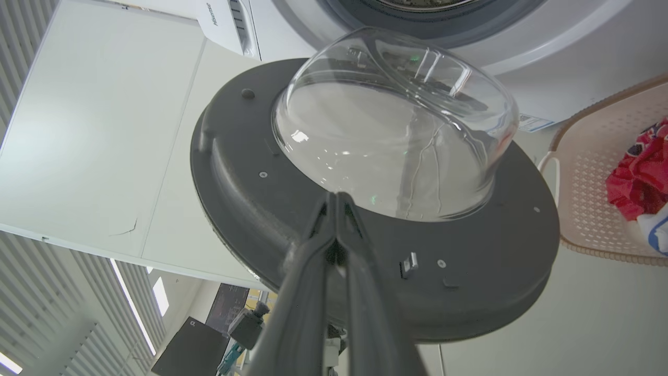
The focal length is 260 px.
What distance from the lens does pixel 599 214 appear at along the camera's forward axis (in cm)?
43.4

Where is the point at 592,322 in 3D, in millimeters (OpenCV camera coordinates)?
(480, 253, 448)

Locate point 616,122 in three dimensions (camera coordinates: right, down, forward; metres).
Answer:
(0.495, -0.109, 0.424)

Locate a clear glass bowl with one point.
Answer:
[385,141]

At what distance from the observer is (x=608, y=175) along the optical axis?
0.452m

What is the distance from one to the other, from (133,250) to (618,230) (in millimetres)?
1321

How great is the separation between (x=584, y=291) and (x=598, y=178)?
8.57 inches

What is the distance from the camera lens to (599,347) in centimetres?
42.5

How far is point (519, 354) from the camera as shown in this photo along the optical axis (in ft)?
1.891

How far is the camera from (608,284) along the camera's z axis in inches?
17.17

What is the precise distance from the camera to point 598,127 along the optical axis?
439 mm

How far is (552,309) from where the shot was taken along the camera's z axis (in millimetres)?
526

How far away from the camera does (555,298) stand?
1.727 ft
